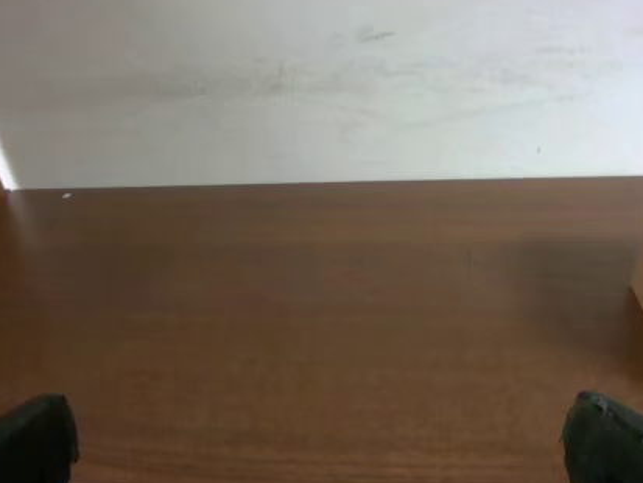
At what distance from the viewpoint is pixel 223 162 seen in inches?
25.75

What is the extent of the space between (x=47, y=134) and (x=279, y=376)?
0.527 metres

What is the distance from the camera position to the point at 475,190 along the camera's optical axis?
57.8 cm

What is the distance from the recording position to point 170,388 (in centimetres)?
34.5

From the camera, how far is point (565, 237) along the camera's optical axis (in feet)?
1.535

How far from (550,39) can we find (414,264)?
28.7 centimetres

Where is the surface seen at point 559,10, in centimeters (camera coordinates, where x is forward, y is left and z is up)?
(50.5, -24.2, 23.5)

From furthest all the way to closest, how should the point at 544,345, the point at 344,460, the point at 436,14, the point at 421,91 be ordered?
the point at 421,91 > the point at 436,14 > the point at 544,345 > the point at 344,460

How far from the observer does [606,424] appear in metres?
0.082

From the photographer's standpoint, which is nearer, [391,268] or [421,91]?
[391,268]

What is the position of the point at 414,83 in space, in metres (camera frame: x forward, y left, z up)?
(0.566, -0.105, 0.178)

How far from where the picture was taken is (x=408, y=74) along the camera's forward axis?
22.12 inches

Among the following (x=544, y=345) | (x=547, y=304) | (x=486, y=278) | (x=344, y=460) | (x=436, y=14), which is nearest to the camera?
(x=344, y=460)

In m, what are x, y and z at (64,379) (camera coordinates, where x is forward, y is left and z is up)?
(0.363, 0.184, -0.099)

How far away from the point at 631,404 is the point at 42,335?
1.402 ft

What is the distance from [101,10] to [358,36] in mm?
298

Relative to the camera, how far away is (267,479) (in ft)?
0.907

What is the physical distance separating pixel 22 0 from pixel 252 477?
60.4cm

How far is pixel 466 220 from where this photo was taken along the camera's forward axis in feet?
1.688

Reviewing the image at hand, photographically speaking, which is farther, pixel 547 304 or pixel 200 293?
pixel 200 293

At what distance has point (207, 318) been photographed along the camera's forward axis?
41.0cm

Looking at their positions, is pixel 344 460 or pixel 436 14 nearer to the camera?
pixel 344 460

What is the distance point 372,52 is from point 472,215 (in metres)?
0.211
